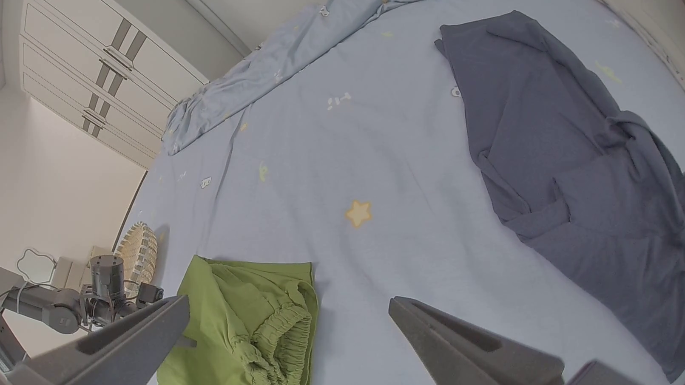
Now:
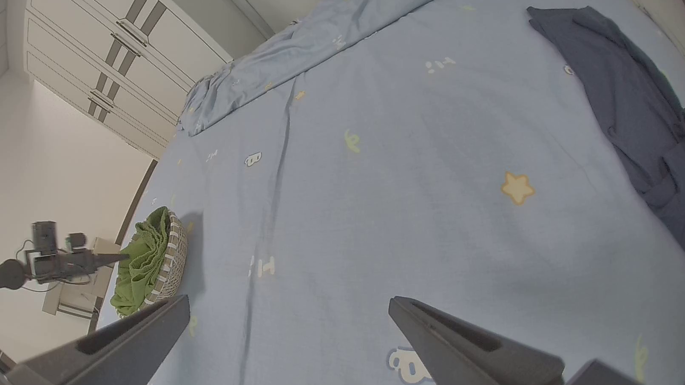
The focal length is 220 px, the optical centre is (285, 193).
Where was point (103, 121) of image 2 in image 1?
[97, 136]
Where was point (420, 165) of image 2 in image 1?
[296, 193]
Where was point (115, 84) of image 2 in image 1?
[106, 103]
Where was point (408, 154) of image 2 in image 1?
[291, 184]
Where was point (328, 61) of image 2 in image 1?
[269, 94]
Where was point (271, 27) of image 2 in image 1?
[247, 45]
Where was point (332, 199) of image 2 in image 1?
[242, 218]
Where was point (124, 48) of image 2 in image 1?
[112, 72]
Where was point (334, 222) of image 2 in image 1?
[240, 235]
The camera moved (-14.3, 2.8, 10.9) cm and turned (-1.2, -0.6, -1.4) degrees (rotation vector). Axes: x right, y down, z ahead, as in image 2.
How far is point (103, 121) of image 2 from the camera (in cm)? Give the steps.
In image 1: (97, 136)
Lens distortion: too large to triangulate
Depth by eye ≈ 168.9 cm
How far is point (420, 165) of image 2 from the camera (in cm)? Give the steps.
In image 1: (296, 193)
Lens distortion: too large to triangulate
Depth by eye ≈ 24.2 cm
